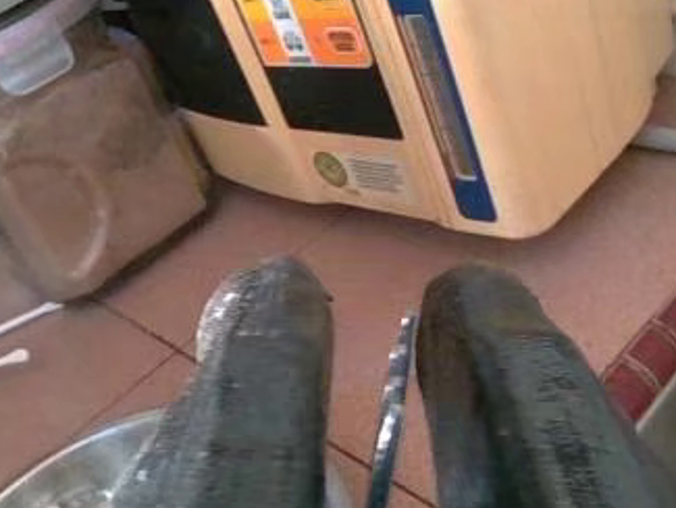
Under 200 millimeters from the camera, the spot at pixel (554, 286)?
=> nope
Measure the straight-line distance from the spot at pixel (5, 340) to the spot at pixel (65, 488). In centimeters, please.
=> 17.3 centimeters
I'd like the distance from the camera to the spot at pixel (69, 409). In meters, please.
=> 0.390 meters
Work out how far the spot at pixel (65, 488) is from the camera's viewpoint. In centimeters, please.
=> 31.5 centimeters
